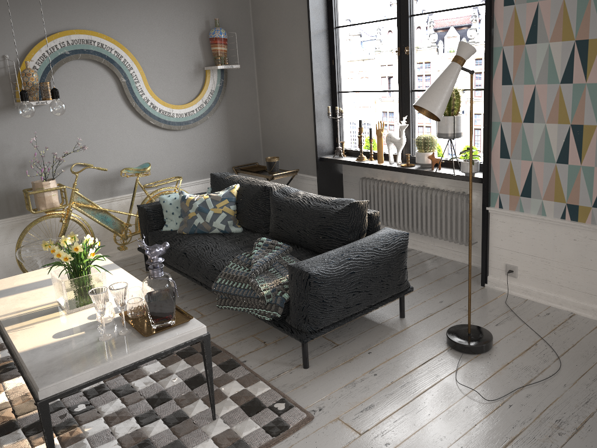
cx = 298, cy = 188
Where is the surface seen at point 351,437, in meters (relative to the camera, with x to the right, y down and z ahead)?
(0.24, 1.11, 2.30)

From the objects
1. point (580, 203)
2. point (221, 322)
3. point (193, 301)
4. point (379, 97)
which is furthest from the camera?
point (379, 97)

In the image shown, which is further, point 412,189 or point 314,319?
point 412,189

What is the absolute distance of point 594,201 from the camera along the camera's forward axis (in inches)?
121

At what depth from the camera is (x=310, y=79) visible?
4.87m

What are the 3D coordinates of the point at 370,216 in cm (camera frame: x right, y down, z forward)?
(47, 18, 335)

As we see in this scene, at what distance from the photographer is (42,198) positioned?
413cm

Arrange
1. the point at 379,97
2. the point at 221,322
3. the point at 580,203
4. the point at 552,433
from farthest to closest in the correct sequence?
1. the point at 379,97
2. the point at 221,322
3. the point at 580,203
4. the point at 552,433

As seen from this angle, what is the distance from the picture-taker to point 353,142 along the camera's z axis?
4856cm

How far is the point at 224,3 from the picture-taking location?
5.19 metres

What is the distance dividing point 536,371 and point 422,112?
1.48 meters

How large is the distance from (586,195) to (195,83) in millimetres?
3574

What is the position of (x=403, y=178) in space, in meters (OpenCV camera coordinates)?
(0.93, -0.09, 4.57)

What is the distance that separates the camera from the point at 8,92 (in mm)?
4100

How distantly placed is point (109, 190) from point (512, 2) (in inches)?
142

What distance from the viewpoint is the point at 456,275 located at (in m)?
3.98

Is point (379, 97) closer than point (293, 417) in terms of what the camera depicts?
No

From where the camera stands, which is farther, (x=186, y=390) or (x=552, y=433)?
(x=186, y=390)

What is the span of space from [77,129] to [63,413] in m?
2.61

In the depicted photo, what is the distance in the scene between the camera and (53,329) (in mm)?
2402

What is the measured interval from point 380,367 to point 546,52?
2118 mm

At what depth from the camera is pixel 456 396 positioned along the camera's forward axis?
8.33 ft

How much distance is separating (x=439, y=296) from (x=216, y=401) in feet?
5.84
